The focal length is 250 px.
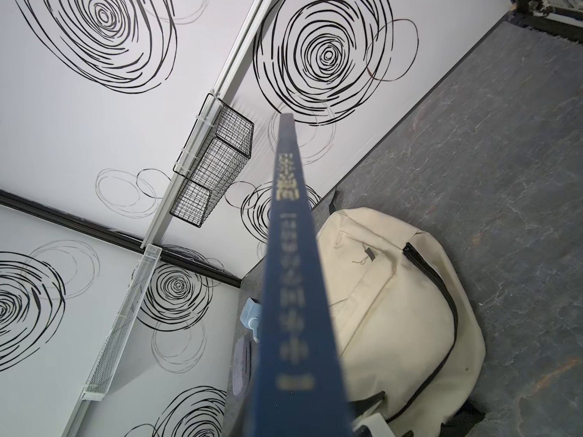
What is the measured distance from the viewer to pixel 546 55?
417mm

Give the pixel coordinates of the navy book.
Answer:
(288, 305)

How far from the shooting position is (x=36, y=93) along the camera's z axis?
63.3 centimetres

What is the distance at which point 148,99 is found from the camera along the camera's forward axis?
25.59 inches

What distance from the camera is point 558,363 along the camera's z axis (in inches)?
10.96

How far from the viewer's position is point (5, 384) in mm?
627

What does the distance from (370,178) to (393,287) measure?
32.1 centimetres

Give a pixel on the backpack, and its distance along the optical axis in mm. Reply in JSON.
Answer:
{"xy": [386, 305], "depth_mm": 416}

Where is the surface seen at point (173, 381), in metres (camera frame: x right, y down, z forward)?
(-0.391, 0.504, 0.842)

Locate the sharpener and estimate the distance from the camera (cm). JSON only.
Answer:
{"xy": [249, 313], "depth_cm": 82.4}

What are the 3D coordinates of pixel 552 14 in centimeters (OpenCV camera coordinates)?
(49.0, -35.5, 47.4)

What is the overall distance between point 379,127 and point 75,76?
2.556ft

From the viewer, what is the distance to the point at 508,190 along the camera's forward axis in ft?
1.268

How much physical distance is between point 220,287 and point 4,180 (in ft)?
2.588

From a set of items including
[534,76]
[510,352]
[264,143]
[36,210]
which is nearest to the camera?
[510,352]

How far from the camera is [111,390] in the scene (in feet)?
2.429

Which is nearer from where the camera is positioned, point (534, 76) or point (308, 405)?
point (308, 405)

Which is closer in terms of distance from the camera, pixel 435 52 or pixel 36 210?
pixel 435 52

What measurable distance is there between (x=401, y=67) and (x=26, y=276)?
1.184 m

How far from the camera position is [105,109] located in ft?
2.177
